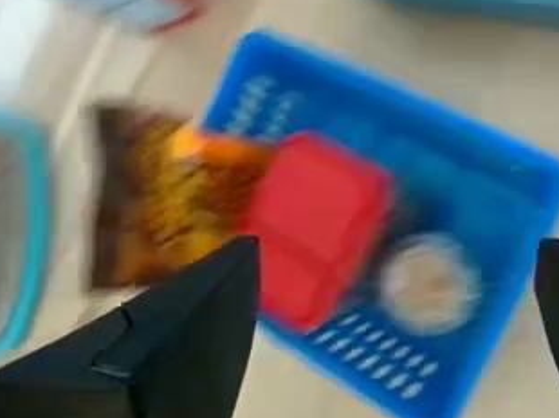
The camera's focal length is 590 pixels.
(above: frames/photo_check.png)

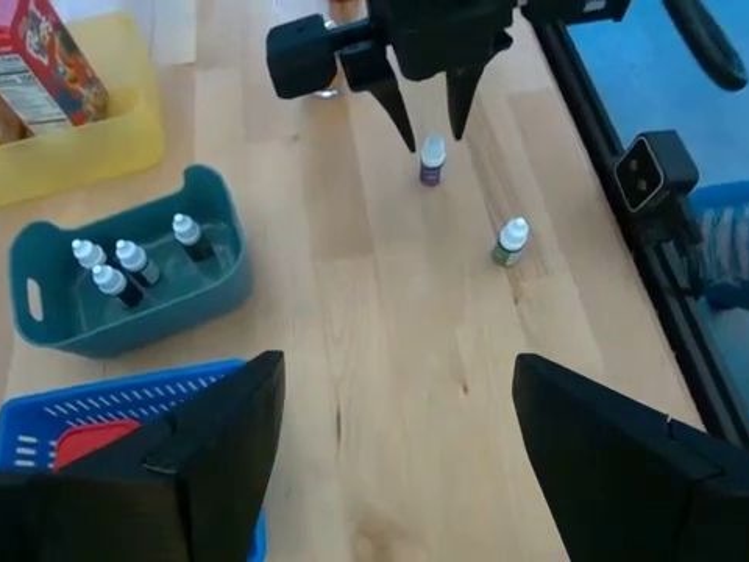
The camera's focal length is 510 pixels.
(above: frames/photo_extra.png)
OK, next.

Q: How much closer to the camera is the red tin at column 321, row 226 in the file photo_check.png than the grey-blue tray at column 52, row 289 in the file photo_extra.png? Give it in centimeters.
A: 15.8 centimetres
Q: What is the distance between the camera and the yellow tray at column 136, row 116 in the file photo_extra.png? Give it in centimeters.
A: 38.9 centimetres
